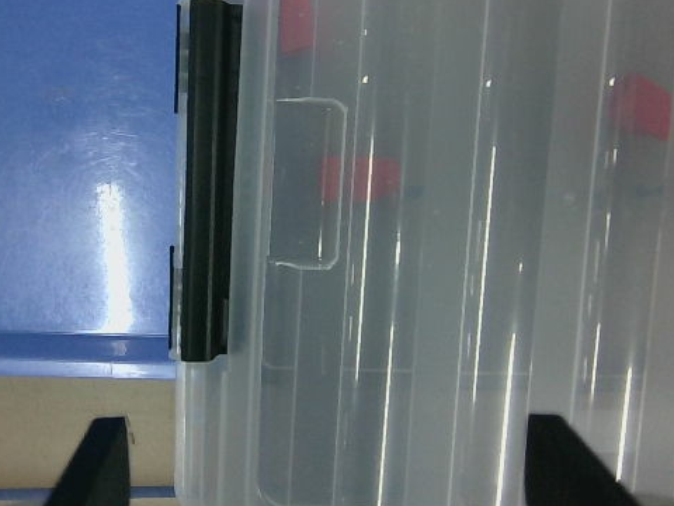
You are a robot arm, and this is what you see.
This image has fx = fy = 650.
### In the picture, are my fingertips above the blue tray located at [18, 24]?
No.

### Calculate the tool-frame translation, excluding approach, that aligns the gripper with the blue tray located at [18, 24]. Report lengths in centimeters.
20.4 cm left, 14.4 cm up.

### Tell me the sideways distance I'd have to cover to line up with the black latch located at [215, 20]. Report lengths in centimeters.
4.3 cm left.

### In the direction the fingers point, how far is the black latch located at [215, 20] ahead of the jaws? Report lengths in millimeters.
165 mm.

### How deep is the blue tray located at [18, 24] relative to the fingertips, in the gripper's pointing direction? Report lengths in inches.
13.1 in.

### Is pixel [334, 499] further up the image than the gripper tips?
No.

